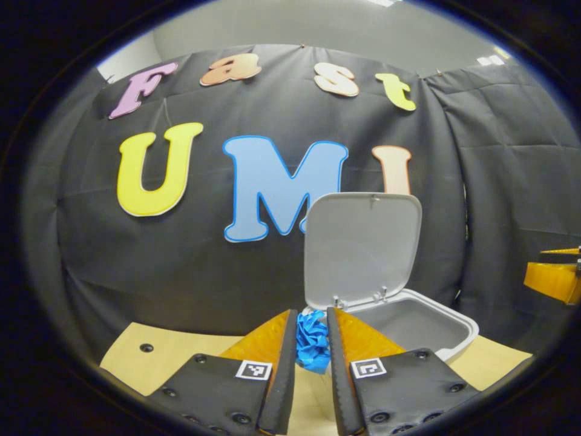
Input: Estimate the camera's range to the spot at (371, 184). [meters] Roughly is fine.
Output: 0.59 m
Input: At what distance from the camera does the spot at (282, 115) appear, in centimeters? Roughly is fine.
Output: 53 cm
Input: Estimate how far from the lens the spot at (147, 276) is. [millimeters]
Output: 458 mm
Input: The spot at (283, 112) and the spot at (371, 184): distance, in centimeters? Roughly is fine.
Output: 39 cm
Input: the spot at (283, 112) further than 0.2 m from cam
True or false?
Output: true
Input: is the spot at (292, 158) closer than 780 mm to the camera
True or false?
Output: true
